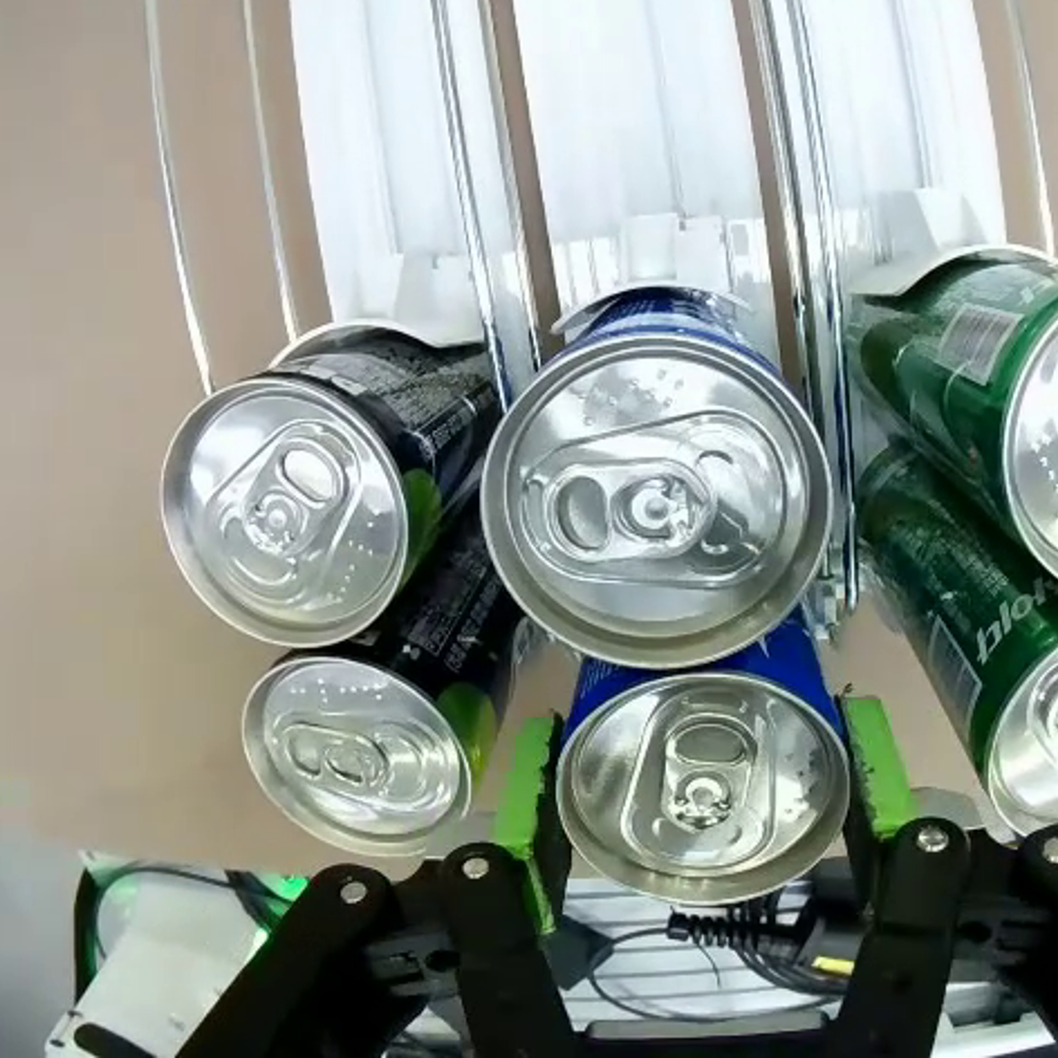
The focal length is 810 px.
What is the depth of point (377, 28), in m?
0.209
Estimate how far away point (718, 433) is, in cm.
11.7
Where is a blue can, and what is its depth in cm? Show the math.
Location: (702, 778)
Edges: (559, 802), (842, 741)
Size in pixels = sqrt((842 - 559)**2 + (802 - 741)**2) = 289 px
Actual size ~ 4.7 cm
Depth = focal length * actual size / size in pixels = 810 * 4.7 / 289 = 13.2 cm
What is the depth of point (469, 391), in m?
0.195
